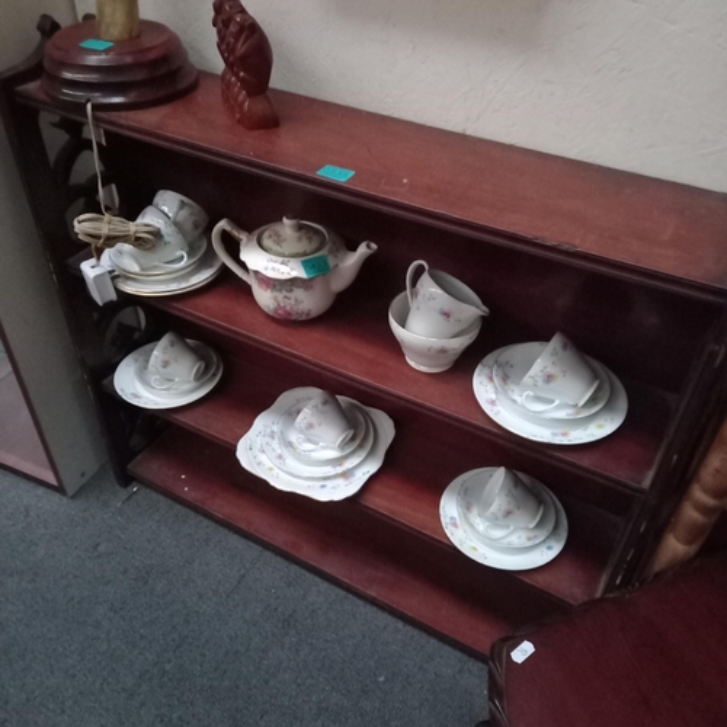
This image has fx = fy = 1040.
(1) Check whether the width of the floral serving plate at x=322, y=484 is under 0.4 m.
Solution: Yes
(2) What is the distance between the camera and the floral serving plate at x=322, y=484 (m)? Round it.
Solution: About 1.7 m
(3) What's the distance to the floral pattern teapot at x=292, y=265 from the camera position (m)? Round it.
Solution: About 1.5 m
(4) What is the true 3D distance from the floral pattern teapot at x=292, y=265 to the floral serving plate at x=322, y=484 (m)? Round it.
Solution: About 0.4 m
